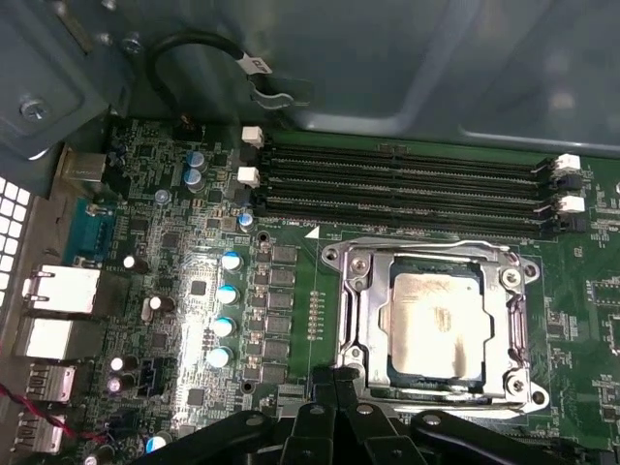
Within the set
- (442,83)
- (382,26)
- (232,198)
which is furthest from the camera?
(232,198)

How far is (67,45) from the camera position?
0.378 ft

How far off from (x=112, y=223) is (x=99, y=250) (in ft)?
0.047

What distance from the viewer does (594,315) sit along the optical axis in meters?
0.176

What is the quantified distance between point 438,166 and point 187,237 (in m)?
0.126

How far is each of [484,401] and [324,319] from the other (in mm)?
76

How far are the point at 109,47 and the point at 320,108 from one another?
0.091 meters

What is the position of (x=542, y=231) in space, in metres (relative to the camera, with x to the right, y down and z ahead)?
(0.111, -0.003, 0.180)

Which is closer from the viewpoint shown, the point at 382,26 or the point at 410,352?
the point at 382,26

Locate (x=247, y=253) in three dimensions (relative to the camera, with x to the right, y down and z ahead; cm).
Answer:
(-2.8, 0.8, 17.7)

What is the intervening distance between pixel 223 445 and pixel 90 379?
0.094m

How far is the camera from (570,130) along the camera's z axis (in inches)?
7.06

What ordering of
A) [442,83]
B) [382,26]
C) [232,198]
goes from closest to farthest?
[382,26] < [442,83] < [232,198]

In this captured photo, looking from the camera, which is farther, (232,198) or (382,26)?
(232,198)

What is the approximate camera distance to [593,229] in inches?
7.34

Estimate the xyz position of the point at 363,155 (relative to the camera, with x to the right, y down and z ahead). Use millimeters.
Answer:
(28, -40, 189)

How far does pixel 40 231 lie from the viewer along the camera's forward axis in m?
0.147

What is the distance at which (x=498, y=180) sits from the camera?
0.619 feet

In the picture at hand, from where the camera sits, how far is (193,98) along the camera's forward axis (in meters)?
0.174

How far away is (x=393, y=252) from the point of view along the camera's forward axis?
0.175 m

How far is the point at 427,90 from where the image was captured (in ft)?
0.530

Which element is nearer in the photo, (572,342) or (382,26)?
(382,26)

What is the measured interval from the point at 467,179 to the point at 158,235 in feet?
0.494
